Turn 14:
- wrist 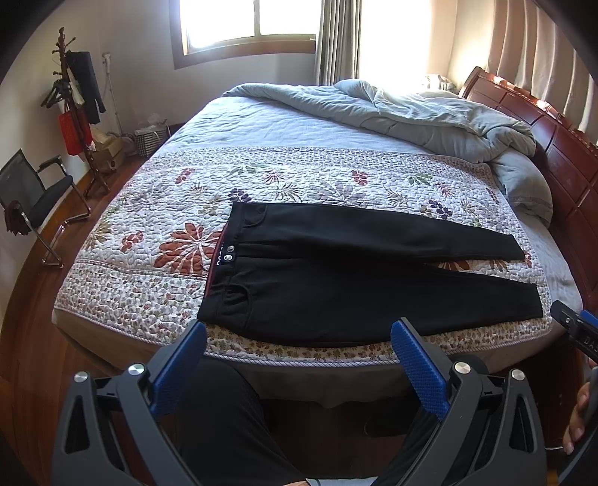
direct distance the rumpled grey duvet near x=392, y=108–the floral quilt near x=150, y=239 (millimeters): 1164
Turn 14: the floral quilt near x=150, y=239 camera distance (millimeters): 500
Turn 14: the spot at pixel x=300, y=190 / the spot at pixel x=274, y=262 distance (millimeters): 267
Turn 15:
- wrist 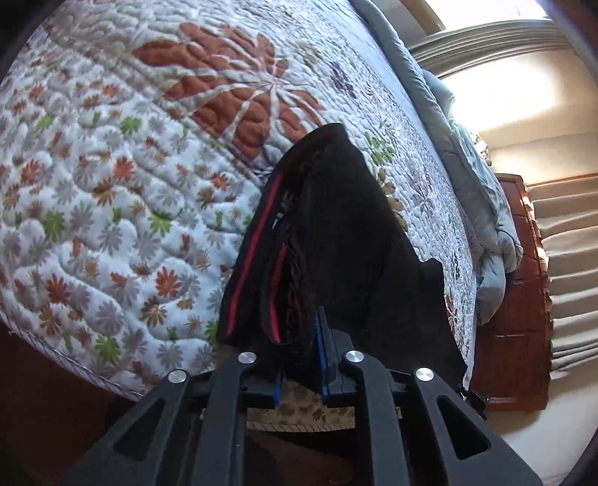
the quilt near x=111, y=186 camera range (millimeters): 80
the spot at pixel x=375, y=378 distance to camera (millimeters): 63
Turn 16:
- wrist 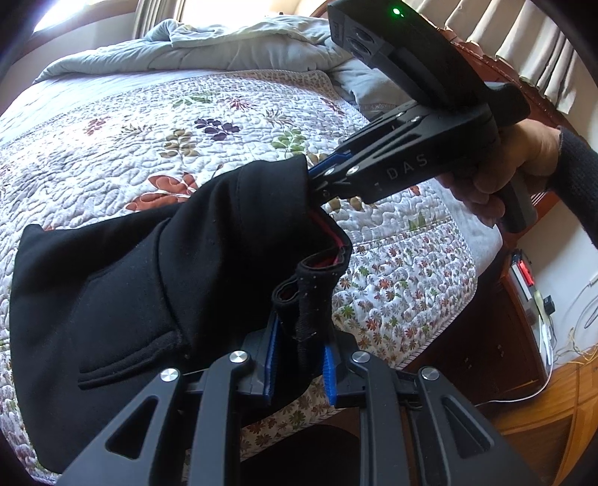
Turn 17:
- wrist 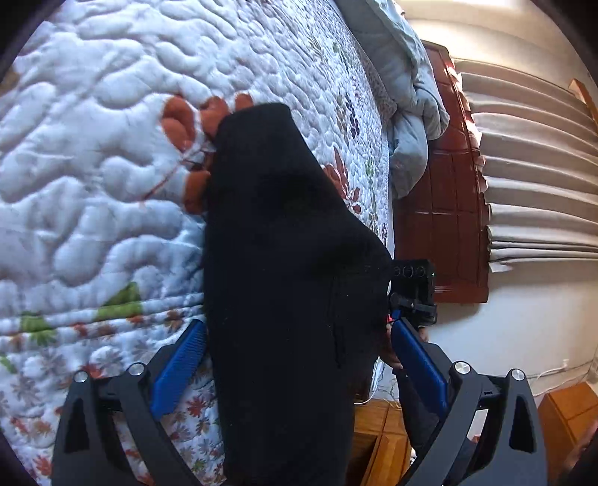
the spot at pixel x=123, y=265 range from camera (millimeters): 67
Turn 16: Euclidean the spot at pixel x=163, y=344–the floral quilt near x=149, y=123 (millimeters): 391
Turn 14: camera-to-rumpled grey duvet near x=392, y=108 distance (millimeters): 903
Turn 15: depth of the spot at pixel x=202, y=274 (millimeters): 110
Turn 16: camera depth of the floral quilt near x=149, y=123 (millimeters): 290
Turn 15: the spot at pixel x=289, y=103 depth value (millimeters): 171
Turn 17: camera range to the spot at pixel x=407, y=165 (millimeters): 745
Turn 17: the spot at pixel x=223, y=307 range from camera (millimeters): 105
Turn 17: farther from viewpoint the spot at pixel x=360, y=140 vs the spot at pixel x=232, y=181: spot at pixel x=360, y=140
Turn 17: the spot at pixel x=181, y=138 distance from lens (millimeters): 83
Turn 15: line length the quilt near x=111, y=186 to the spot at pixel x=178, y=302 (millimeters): 67
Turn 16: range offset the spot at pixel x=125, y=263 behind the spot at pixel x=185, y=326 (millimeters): 21
